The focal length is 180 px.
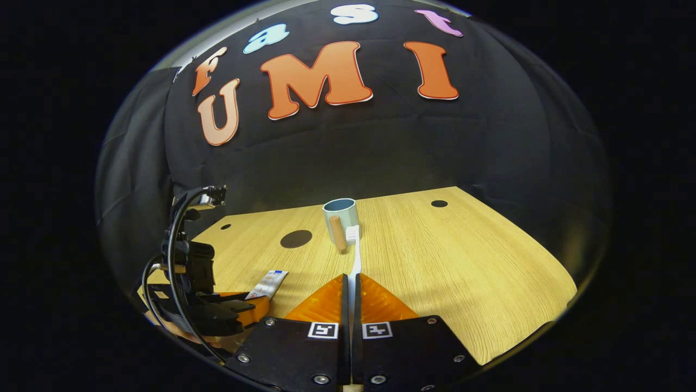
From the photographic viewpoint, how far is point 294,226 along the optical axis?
0.528 meters

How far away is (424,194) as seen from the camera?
599 millimetres

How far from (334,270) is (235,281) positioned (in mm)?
232

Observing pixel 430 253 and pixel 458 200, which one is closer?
pixel 430 253

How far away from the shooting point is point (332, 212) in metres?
0.360

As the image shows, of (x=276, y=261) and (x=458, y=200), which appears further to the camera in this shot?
(x=458, y=200)

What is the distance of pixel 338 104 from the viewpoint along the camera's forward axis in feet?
1.515

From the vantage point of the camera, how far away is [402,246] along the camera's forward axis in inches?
14.00

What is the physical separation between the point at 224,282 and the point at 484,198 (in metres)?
0.949

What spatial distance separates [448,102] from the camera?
0.420m

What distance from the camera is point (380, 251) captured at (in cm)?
35.4

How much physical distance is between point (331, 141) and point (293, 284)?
47.3 centimetres

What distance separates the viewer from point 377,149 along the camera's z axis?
543 millimetres

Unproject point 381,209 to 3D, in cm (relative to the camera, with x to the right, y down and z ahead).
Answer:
(10.3, 3.3, 54.6)

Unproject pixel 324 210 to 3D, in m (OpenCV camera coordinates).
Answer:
(-0.052, 0.024, 0.370)

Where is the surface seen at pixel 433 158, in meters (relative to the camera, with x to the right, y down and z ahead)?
(0.296, -0.169, 0.542)

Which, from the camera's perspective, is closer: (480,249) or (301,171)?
(480,249)

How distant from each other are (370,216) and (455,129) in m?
0.455

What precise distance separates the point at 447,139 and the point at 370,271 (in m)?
0.533

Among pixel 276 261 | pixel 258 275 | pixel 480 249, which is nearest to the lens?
pixel 480 249

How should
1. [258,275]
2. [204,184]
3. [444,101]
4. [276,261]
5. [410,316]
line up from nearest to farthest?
[410,316] < [258,275] < [276,261] < [444,101] < [204,184]

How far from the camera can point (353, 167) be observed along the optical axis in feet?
1.912

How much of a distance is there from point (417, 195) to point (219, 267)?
2.273 ft
